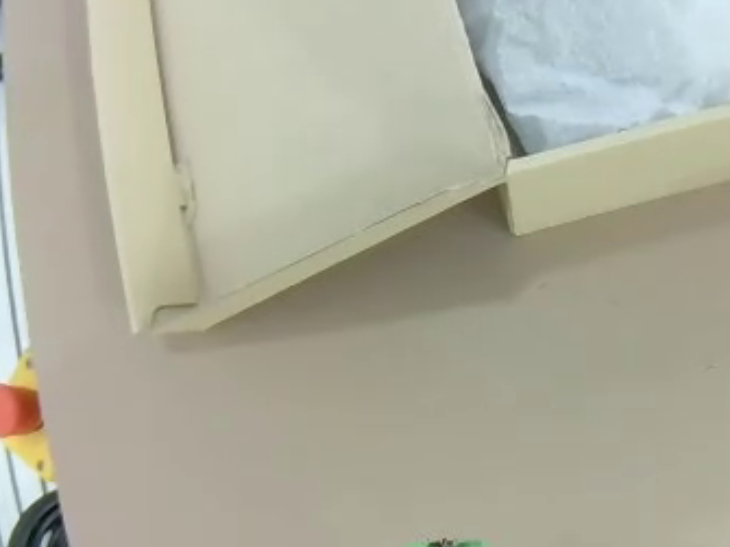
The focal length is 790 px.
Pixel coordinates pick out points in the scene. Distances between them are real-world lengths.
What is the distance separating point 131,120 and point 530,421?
0.279 metres

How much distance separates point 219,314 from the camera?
40.9 centimetres

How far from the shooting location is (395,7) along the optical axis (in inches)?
12.99

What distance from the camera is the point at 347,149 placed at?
35.0 cm

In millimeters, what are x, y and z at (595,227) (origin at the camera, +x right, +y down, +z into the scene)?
(120, -25, 401)

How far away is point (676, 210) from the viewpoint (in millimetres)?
393

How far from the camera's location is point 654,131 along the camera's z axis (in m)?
0.282

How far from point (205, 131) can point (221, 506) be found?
20.9 centimetres

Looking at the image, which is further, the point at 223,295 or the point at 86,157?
the point at 86,157

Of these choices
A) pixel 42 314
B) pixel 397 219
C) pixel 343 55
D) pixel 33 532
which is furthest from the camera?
pixel 33 532

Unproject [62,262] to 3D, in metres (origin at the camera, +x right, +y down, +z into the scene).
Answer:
(-0.188, -0.008, 0.468)

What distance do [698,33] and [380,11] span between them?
136 mm

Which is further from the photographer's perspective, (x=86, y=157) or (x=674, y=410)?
(x=86, y=157)

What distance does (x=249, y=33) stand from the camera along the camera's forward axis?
40.7 cm

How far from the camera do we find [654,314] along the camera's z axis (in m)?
0.387

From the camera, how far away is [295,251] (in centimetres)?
38.2

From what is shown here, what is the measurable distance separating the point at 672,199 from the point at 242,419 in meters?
0.259

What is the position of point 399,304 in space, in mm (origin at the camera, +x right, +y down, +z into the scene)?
(18, 16, 417)

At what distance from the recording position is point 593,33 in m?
0.319

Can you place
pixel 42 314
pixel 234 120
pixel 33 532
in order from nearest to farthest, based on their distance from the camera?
pixel 234 120
pixel 42 314
pixel 33 532

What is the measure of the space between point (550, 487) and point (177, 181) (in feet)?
0.881

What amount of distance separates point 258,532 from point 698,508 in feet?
0.769

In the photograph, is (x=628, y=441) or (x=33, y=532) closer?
(x=628, y=441)
